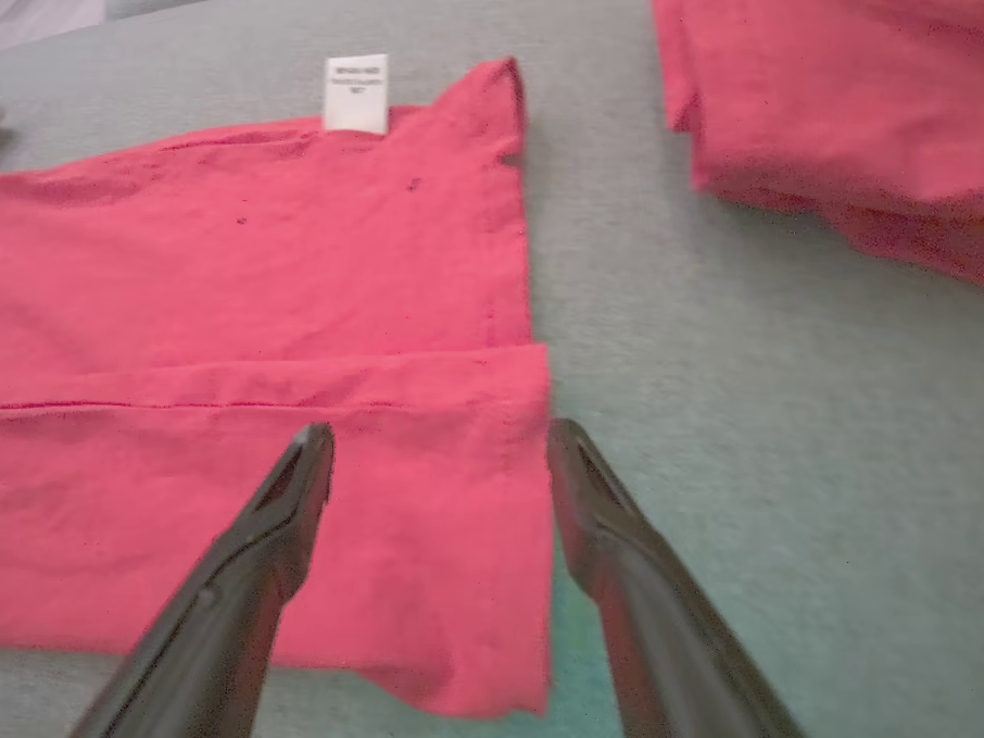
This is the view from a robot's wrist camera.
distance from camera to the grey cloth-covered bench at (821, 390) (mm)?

149 mm.

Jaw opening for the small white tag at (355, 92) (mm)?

28 mm.

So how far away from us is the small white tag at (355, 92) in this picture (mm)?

229 mm.

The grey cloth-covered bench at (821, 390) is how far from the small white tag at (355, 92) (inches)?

7.9 in.

